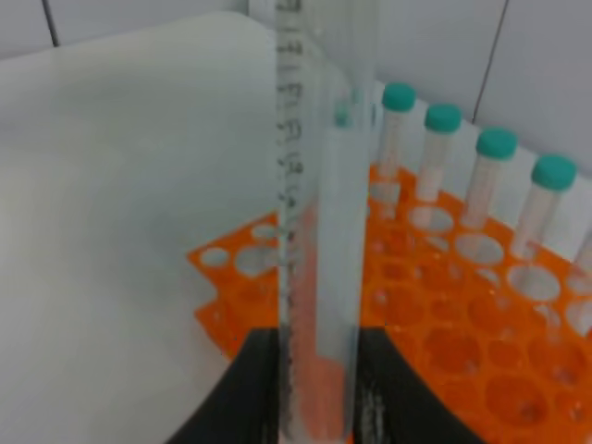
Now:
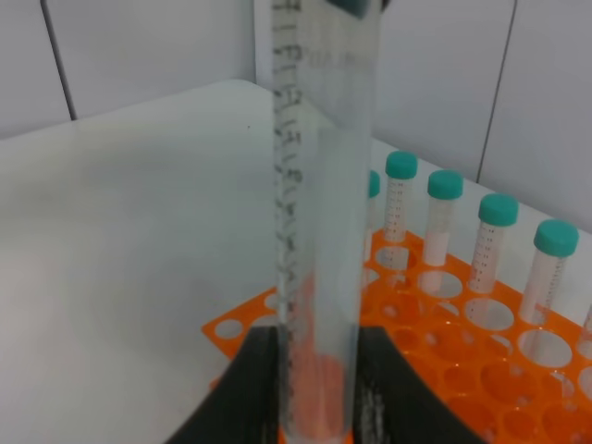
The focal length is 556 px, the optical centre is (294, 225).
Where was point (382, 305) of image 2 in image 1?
[371, 239]
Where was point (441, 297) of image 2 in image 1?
[431, 231]
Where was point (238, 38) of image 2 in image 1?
out of view
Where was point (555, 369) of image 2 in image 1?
[542, 302]
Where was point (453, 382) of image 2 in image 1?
[440, 313]
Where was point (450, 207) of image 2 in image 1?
[445, 142]
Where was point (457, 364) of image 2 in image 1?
[444, 297]
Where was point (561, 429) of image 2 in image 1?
[546, 360]
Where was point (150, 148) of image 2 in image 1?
[136, 78]
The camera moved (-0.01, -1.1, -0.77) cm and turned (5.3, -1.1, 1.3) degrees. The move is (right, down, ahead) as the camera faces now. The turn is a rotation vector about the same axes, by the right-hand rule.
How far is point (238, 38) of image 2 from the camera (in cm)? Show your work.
Same point in image 1: out of view, so can't triangulate
Estimated depth ≈ 77.9 cm
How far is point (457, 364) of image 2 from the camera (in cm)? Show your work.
Same point in image 1: (444, 297)
Lens distortion: small
With the camera's turn undone = (444, 297) rotated by (-5.3, 1.1, -1.3) degrees = (460, 347)
Parallax in y = 347 − 364 = -17 px
Pixels from centre = 347 − 225 = 122 px
Depth = (focal length × move down − pixels from centre × move ahead) ÷ parallax = (556 × (-1.1) − 122 × (-0.77)) ÷ (-17) = (-611.6 − (-93.94)) ÷ (-17) = -517.66 ÷ (-17) = 30.5 cm
